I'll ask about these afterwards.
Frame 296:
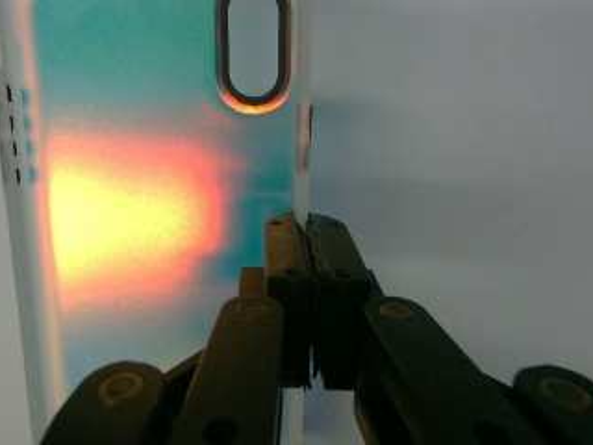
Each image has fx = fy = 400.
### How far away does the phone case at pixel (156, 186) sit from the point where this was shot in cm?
13.6

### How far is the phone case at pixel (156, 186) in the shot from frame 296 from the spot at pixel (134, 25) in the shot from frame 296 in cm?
5.3

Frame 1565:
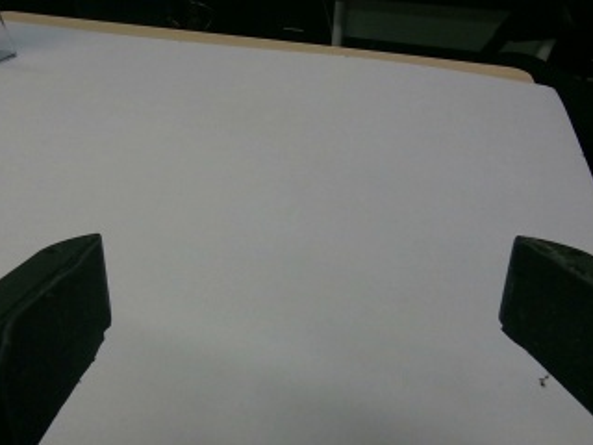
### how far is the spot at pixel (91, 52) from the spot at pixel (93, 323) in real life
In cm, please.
46.5

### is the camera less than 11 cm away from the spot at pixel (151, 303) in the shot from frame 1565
No

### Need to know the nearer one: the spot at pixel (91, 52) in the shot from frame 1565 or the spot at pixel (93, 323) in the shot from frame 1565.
spot at pixel (93, 323) in the shot from frame 1565

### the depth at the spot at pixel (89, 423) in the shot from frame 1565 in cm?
15.1

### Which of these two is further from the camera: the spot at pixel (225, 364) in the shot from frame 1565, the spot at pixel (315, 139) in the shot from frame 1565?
spot at pixel (315, 139) in the shot from frame 1565

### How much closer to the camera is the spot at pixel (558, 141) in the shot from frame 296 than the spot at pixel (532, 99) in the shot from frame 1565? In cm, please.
24.3

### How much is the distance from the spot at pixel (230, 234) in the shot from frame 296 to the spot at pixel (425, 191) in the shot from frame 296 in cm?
6.5

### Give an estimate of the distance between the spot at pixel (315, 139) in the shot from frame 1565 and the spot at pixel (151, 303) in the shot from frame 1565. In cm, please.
17.9

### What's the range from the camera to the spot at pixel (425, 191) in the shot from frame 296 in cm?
13.4

